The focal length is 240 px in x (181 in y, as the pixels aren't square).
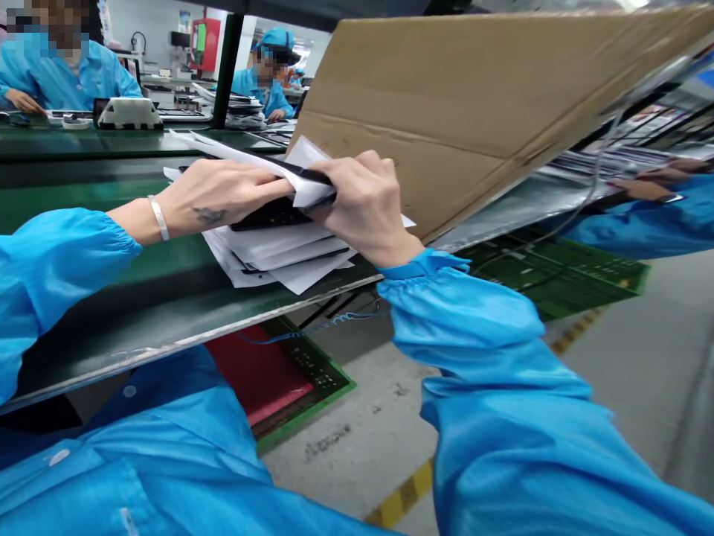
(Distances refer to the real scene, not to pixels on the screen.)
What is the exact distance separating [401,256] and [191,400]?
1.232 feet

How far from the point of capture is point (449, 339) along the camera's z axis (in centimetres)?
30.8

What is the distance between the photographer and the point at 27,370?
0.093 meters

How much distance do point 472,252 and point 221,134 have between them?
1.367m

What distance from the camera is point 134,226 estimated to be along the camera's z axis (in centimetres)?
13.6

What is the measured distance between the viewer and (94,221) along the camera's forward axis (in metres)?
0.099

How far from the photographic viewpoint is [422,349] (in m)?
0.355

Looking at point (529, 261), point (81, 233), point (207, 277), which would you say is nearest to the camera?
point (81, 233)

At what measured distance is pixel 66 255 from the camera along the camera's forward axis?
8.1 centimetres

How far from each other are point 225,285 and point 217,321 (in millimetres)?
69

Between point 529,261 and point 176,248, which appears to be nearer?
point 176,248

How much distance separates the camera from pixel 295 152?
0.427 metres

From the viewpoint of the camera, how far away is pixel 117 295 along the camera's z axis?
0.184m

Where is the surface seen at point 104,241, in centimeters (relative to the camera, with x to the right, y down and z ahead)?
(-15.7, -2.5, 10.6)

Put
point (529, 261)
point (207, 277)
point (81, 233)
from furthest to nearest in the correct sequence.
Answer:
point (529, 261) → point (207, 277) → point (81, 233)

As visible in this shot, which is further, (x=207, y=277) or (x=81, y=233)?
(x=207, y=277)

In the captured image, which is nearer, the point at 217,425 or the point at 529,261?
the point at 217,425

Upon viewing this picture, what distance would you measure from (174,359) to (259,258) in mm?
293

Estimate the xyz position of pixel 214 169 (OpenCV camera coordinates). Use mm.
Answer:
(-91, -99, 154)

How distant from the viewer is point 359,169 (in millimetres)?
244

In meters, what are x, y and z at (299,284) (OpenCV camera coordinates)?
(-0.063, 0.030, 0.336)

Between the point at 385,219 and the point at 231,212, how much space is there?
145 millimetres

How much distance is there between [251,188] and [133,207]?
0.323 feet
